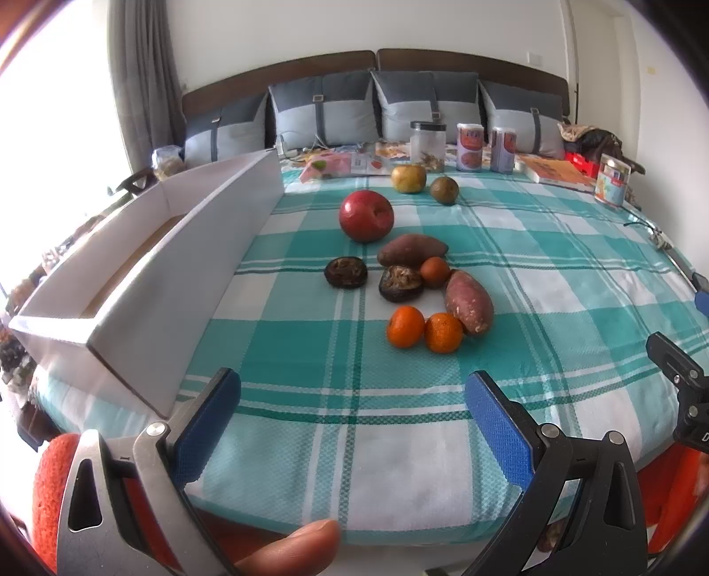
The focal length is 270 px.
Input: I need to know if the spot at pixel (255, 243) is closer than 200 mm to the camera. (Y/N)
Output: N
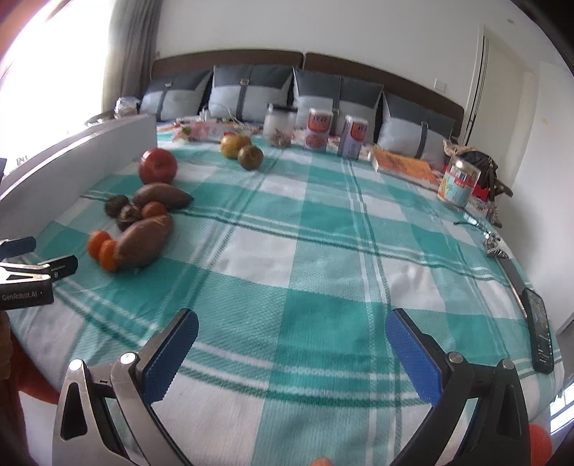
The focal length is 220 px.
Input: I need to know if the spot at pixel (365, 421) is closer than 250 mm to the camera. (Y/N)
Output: Y
